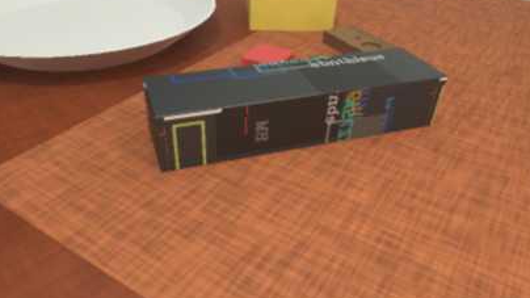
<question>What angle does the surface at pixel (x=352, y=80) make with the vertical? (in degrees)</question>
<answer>90°</answer>
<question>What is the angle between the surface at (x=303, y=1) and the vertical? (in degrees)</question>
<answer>0°</answer>
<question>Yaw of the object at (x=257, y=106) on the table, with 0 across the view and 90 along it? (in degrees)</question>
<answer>20°</answer>
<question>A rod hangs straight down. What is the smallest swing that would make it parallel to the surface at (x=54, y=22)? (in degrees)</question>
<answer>90°</answer>
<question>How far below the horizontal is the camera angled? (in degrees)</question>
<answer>34°</answer>
